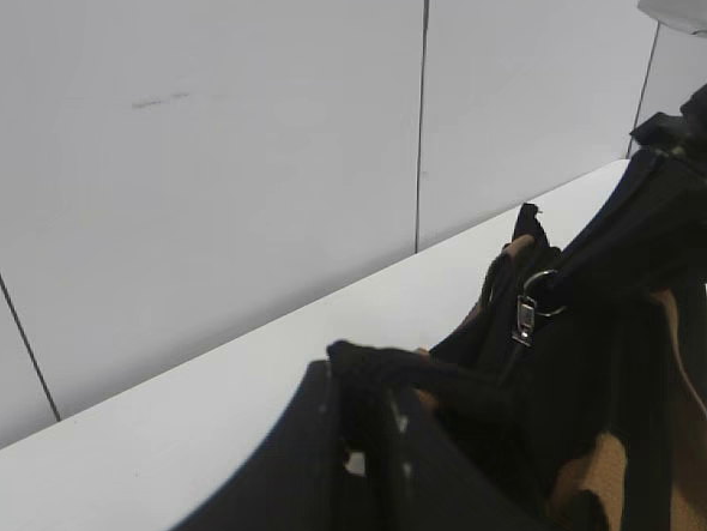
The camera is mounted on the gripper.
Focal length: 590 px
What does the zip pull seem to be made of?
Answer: Silver-coloured metal
What's the camera's distance to pixel [204, 456]?
Answer: 15.3 in
How far does the camera sit from the pale panelled wall located at [200, 160]?
Answer: 16.4 in
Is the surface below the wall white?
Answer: Yes, the surface below the wall is white.
If I'm looking through this camera, how far away is pixel [306, 314]?
Answer: 20.2 in
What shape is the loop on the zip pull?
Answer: A rounded ring
Where along the depth axis is pixel [337, 429], counting from the camera?
Answer: 3.7 in
